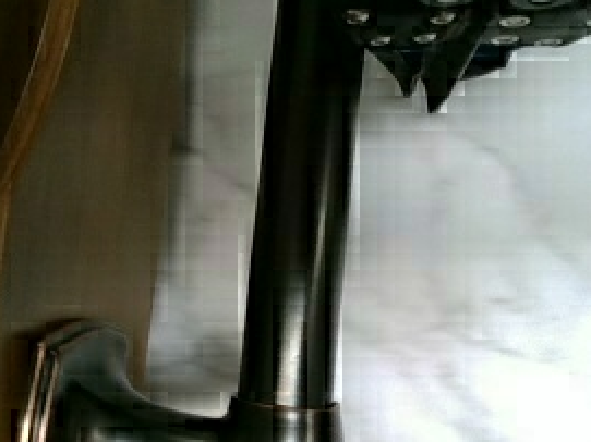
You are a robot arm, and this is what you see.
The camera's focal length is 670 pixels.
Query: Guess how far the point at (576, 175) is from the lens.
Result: 8.8in
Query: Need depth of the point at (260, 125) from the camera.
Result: 9.2in
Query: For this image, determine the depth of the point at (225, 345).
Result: 9.0in
